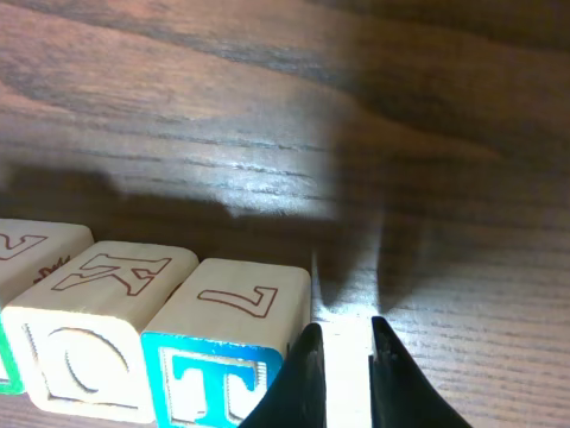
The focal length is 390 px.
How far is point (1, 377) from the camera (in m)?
0.09
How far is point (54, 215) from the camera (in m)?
0.11
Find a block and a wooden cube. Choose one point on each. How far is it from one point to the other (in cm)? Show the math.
Block: at (223, 328), depth ≈ 7.9 cm
Wooden cube: at (76, 320), depth ≈ 7.9 cm
Difference in the image plane ≈ 3.1 cm
Depth difference = 7.9 - 7.9 = 0.0 cm
Distance = √(difference in the image plane² + depth difference²) = √(3.1² + 0.0²) = 3.1 cm
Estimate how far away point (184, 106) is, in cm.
8.9
